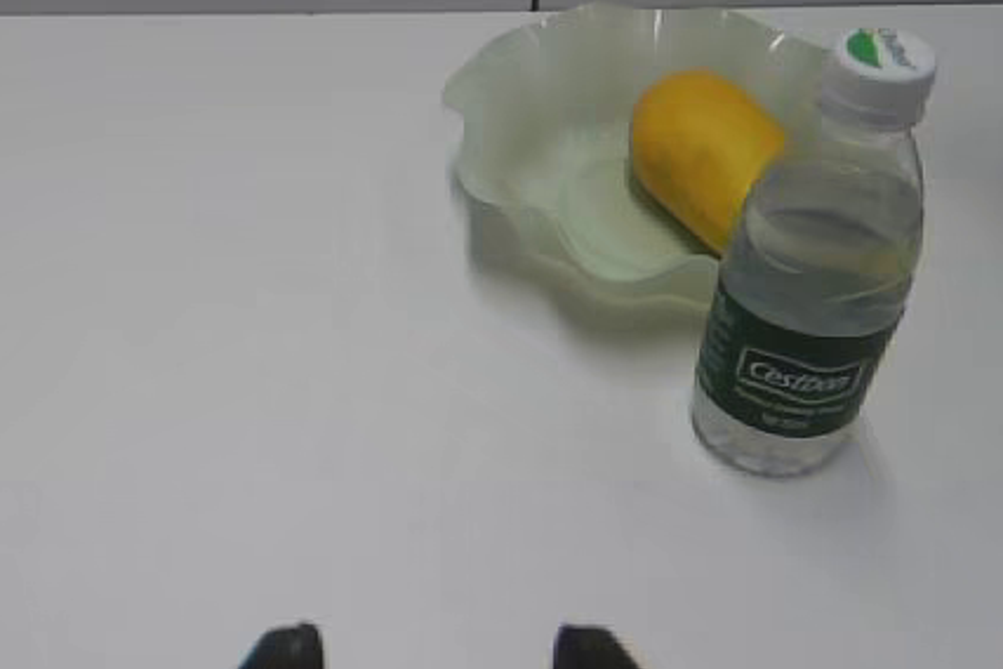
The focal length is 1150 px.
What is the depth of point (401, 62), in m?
0.654
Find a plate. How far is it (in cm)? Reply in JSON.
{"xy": [545, 100], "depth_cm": 58.4}
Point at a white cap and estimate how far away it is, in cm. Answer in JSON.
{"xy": [881, 71], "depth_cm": 34.1}
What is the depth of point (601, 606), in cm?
41.2
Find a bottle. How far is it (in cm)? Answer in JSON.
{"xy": [822, 253], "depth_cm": 37.9}
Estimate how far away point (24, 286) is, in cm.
52.4
